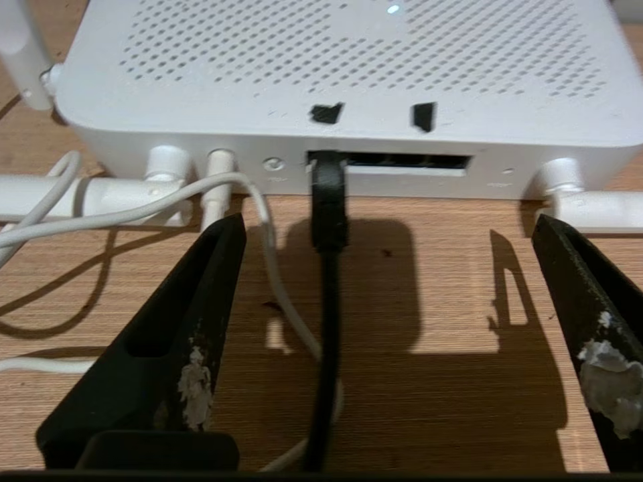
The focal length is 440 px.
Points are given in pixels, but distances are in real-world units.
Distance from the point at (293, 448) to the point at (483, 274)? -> 0.080m
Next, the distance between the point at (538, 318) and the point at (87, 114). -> 0.151m
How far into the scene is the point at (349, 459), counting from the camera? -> 0.116m
